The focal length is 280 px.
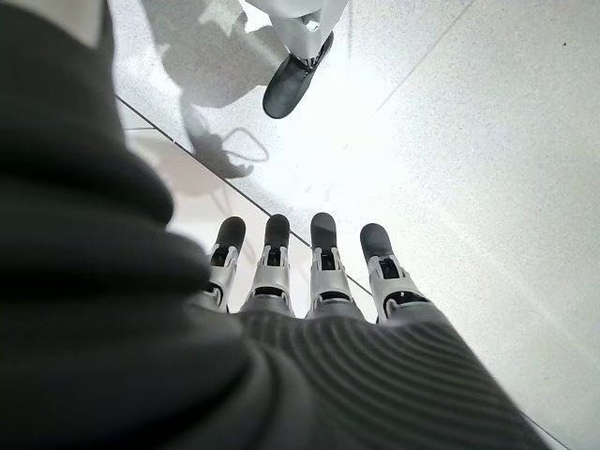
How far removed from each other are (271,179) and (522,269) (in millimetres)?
598

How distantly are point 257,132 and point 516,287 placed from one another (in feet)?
2.220

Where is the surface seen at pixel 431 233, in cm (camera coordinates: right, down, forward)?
(33.8, 1.5, 60.9)

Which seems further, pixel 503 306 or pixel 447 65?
pixel 503 306

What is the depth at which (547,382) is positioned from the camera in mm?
702

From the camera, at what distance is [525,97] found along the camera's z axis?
51.9cm

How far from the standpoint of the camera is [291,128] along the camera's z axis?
55.1 centimetres

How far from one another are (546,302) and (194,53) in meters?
0.932

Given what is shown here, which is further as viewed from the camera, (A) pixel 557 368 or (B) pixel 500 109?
(A) pixel 557 368

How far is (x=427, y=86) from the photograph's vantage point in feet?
1.710

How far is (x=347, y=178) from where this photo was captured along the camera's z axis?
57.9 cm

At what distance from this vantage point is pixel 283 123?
54.8cm

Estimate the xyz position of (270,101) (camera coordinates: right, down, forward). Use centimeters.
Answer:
(-1.0, -22.7, 50.6)

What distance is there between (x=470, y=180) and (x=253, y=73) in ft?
1.575

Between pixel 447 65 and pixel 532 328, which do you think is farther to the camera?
pixel 532 328

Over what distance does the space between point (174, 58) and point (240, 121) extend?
160 mm

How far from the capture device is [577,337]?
0.665 meters

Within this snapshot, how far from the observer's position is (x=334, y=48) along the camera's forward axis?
0.507 meters

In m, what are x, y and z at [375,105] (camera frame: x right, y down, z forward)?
(0.189, -0.232, 0.534)

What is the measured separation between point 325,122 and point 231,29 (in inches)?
9.30

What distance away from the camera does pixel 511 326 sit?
2.186ft
